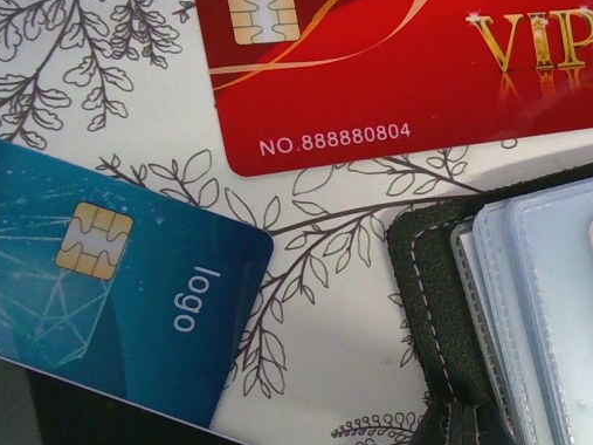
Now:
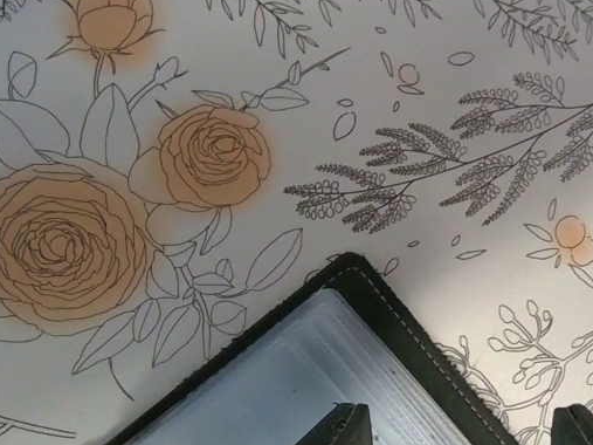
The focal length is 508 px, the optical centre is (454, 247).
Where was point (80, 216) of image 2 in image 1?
out of view
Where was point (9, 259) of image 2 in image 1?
out of view
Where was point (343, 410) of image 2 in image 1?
on the gripper
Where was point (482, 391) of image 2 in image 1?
out of view
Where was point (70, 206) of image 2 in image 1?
out of view
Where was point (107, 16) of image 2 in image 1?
out of view
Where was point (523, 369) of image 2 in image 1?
out of view
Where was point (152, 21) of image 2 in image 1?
out of view
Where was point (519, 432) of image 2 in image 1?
out of view
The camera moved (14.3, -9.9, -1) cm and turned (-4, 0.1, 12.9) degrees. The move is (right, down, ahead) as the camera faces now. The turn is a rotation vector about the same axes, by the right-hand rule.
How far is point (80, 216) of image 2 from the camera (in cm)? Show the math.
In image 1: out of view, so can't triangulate
Depth by eye ≈ 12.1 cm
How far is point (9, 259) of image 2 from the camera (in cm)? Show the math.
In image 1: out of view, so can't triangulate
Depth by eye ≈ 11.8 cm
